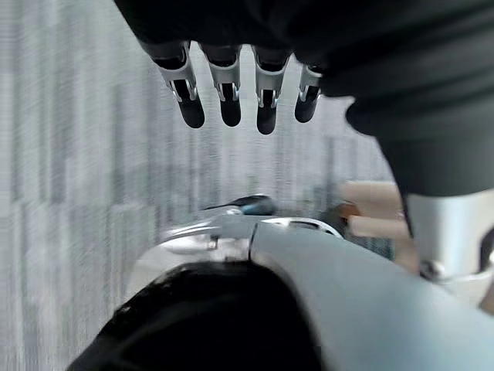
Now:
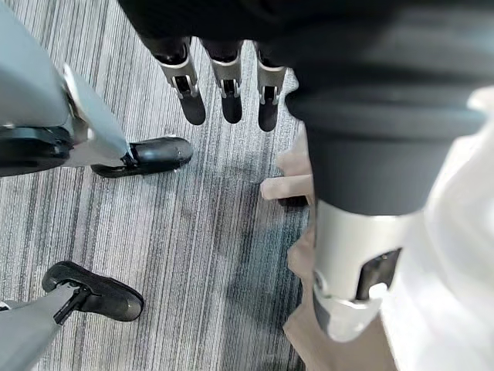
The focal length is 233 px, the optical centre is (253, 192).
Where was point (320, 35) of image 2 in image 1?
on the gripper
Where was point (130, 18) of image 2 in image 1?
on the gripper
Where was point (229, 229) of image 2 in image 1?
hidden
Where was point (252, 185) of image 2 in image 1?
[324, 209]
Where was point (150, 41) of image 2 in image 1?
on the gripper
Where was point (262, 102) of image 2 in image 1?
on the gripper
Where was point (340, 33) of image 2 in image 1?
on the gripper
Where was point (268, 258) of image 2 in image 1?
hidden
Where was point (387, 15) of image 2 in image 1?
on the gripper
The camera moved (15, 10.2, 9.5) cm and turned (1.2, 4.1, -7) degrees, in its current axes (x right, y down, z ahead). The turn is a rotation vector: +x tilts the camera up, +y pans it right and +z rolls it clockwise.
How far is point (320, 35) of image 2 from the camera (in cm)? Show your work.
Match in image 1: it moves with the camera, so can't triangulate
Depth by eye ≈ 5.0 cm
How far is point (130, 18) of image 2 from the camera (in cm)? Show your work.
Match in image 1: it moves with the camera, so can't triangulate
Depth by eye ≈ 8.3 cm
